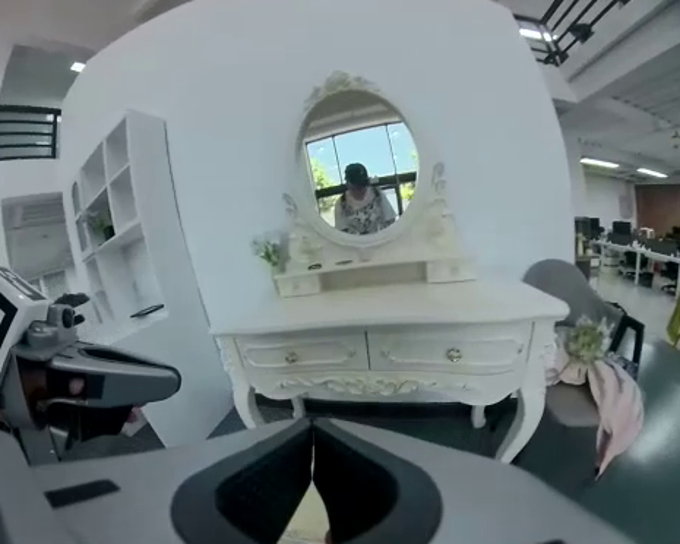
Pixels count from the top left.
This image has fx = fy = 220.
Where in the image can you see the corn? The camera can't see the corn from here.
Estimate the distance between the camera and the dressing table at (382, 334). About 19.2 in from the camera.
Give an estimate of the distance between the spot at (354, 180) and the spot at (432, 268). Around 16.4 in.
